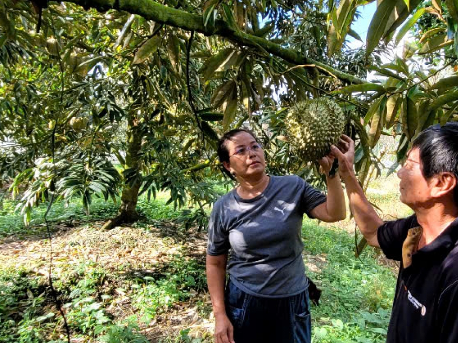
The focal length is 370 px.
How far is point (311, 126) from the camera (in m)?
1.066
